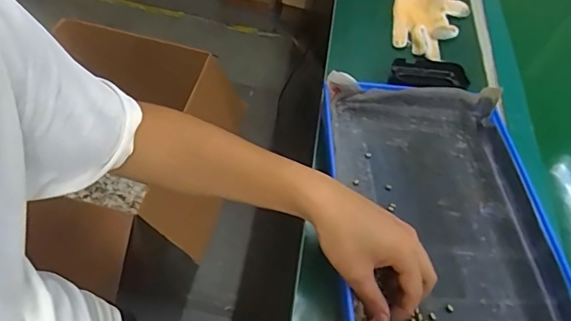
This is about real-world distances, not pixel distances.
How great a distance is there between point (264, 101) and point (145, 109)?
120.2 centimetres

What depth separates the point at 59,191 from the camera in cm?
43.9

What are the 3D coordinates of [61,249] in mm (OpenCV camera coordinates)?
(-374, 148, 769)

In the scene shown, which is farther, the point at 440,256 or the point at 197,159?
the point at 440,256

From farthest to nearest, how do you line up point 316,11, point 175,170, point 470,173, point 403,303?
point 316,11 → point 470,173 → point 175,170 → point 403,303

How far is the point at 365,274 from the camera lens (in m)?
0.414

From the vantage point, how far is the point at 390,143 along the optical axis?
596 mm

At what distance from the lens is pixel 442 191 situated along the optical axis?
556 mm

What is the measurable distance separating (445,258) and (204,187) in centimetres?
26.6

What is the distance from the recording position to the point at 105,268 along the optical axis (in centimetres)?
78.8

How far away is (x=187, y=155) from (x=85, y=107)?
111 mm

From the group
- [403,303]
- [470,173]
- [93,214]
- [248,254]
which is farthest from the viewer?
[248,254]

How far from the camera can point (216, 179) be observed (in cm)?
46.1

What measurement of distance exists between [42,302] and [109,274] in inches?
12.90

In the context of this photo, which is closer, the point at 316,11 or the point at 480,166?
the point at 480,166

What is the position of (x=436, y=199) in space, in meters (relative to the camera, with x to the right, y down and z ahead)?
(0.176, 0.045, 0.548)

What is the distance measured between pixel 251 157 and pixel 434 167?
0.836 feet

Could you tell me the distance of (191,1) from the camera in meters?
2.104

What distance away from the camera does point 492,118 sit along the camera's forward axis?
613mm

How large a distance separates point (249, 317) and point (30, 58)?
1.126 meters

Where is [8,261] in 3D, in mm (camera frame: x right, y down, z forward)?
(-232, 84, 387)

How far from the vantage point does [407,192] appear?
0.549m

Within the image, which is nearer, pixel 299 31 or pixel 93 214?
pixel 93 214
